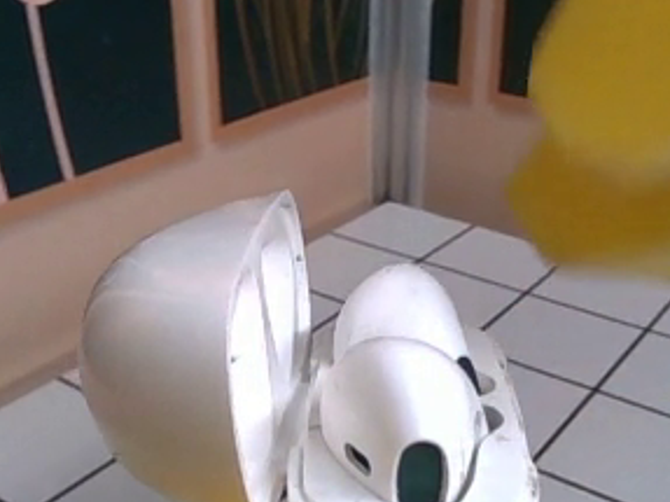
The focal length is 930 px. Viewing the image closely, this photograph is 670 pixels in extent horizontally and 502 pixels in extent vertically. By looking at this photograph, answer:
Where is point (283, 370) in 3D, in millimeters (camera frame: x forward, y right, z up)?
(78, -4, -10)

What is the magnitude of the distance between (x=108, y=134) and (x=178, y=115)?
2.69 inches

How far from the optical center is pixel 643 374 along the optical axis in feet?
2.041

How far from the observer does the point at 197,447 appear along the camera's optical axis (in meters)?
0.068

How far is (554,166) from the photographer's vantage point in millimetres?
127

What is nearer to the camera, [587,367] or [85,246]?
[587,367]

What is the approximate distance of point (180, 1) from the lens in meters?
0.690

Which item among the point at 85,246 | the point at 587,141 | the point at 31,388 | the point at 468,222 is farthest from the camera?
the point at 468,222

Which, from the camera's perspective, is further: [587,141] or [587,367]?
[587,367]

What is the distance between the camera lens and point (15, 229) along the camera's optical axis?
0.621 meters

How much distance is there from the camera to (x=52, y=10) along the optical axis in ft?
1.989

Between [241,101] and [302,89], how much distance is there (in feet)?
0.259

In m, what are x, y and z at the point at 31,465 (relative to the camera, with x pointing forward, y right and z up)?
(0.537, -0.175, -0.125)

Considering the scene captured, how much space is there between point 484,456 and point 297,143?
78.3 cm

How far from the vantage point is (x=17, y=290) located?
0.635 meters

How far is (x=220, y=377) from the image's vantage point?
0.215 ft

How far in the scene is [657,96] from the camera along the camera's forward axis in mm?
86

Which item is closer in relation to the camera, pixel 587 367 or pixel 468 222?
pixel 587 367

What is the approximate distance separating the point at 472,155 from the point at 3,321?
47.9cm

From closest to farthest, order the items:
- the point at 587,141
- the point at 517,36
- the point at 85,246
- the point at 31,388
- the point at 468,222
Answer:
the point at 587,141 < the point at 31,388 < the point at 85,246 < the point at 517,36 < the point at 468,222

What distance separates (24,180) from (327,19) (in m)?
0.336

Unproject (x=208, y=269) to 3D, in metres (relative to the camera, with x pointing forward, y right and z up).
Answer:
(0.072, -0.010, -0.001)

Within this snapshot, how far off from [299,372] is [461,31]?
836 millimetres
